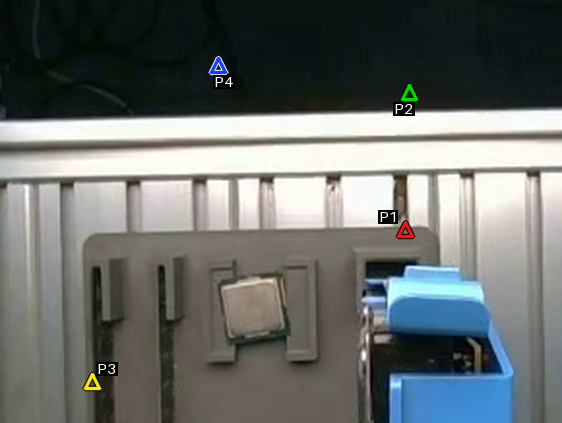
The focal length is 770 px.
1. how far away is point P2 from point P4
about 321 mm
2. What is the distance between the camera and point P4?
about 1308 mm
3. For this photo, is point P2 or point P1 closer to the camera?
point P1
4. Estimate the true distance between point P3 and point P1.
about 195 mm
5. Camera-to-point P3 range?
about 432 mm
